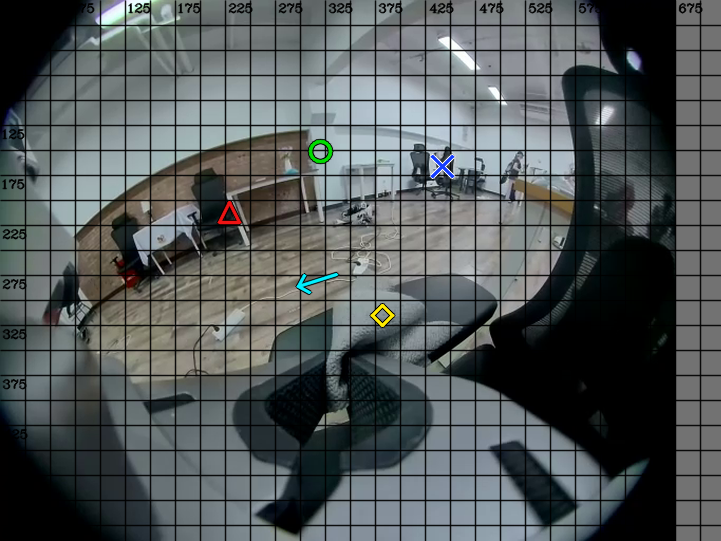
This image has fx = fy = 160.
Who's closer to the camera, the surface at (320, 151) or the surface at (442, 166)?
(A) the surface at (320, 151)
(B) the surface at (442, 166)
(A)
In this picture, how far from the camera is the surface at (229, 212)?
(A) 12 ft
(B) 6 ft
(B)
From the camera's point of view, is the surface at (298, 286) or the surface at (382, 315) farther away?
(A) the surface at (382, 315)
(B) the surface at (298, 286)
(B)
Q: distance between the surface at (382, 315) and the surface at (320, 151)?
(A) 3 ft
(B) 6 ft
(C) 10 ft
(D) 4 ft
(C)
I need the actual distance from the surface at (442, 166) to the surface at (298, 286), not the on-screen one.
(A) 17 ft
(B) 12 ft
(B)
